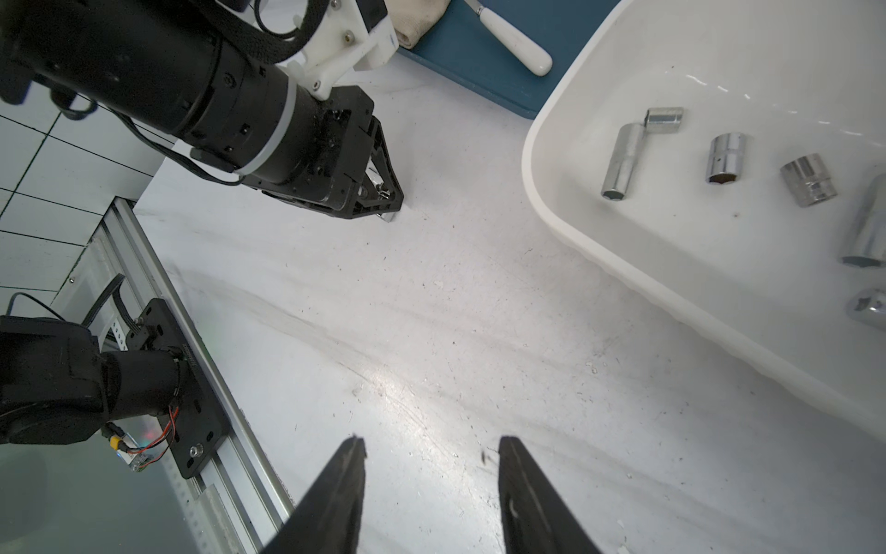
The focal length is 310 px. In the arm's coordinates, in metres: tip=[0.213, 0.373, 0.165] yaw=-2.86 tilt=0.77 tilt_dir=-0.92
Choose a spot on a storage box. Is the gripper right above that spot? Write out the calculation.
Storage box: at (695, 249)
Spot straight below the gripper: (501, 398)
Offset right in the picture: about 0.131 m
Offset up in the picture: about 0.092 m
Picture right, in the arm's axes = (cos(yaw), sin(yaw)) = (cos(-2.86), sin(-2.86)) = (-0.961, -0.278)
Picture up, in the arm's axes = (-sin(yaw), cos(yaw)) = (0.278, -0.961)
Move = offset right * picture right + offset up * picture up = 0.131 * (-0.961, -0.278) + 0.092 * (0.278, -0.961) = (-0.100, -0.125) m
New position = tip + move = (0.213, 0.373) + (-0.100, -0.125) = (0.113, 0.248) m
Length of the move = sqrt((-0.100)^2 + (-0.125)^2) = 0.160 m
Lined up (within 0.02 m)? 0.160 >= 0.02, so no
